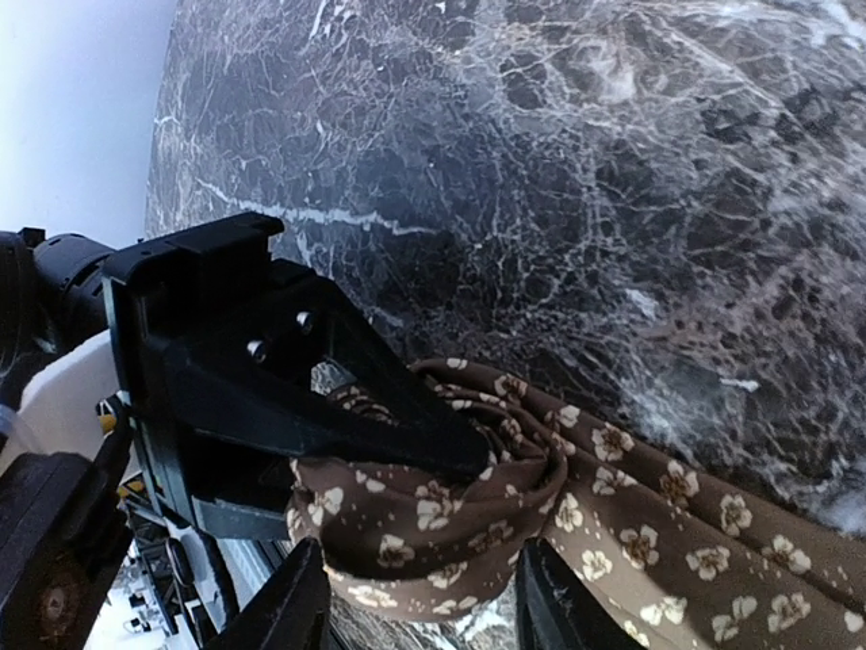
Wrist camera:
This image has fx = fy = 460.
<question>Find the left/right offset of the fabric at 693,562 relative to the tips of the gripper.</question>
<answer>right 2.4 inches</answer>
